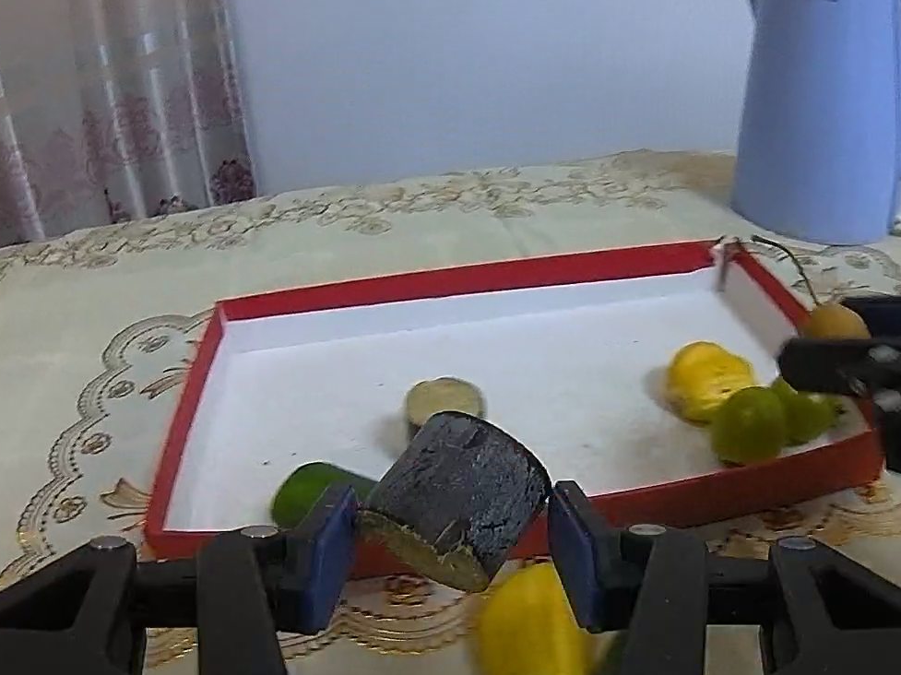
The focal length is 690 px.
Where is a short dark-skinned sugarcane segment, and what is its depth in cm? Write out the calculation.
Pixel: (466, 487)
Edges: (409, 565), (505, 433)
Apparent size = √((505 − 409)² + (565 − 433)²) = 163 px
True size ≈ 3.5 cm
Depth = focal length × true size / apparent size = 690 × 3.5 / 163 = 14.8 cm
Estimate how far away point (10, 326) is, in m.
0.457
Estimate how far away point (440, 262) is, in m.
0.502
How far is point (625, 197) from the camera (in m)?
0.598
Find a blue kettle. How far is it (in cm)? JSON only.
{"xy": [824, 159], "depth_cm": 47.8}
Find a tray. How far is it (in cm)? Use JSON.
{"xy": [568, 341], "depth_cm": 38.8}
